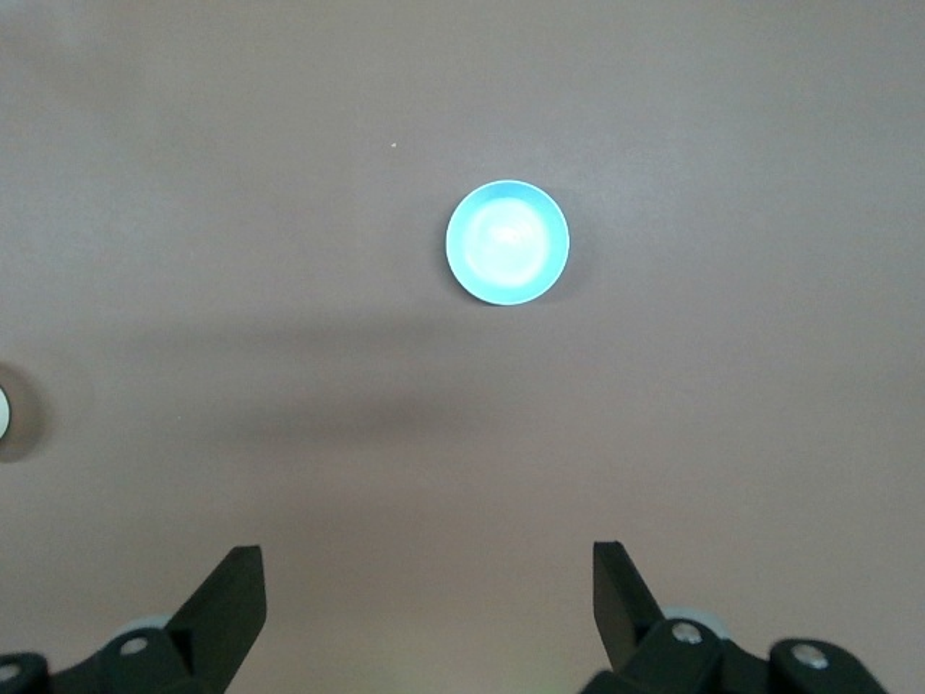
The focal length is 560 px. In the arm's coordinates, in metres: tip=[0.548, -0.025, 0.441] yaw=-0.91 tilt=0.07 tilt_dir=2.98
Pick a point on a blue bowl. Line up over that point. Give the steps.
Blue bowl: at (508, 243)
Spot straight below the gripper: (472, 337)
Gap right in the picture ~ 0.038 m
Gap up in the picture ~ 0.099 m
Picture right, in the arm's axes = (cos(yaw), sin(yaw)) = (cos(-0.91), sin(-0.91)) = (0.614, -0.790)
Picture up, in the arm's axes = (-sin(yaw), cos(yaw)) = (0.790, 0.614)
Move = gap right * picture right + gap up * picture up = 0.038 * (0.614, -0.790) + 0.099 * (0.790, 0.614) = (0.102, 0.031) m
Target = tip + move = (0.548, -0.025) + (0.102, 0.031) = (0.650, 0.006) m
Distance to move = sqrt(0.102**2 + 0.031**2) = 0.107 m
Lined up already (within 0.02 m)? 0.107 >= 0.02, so no
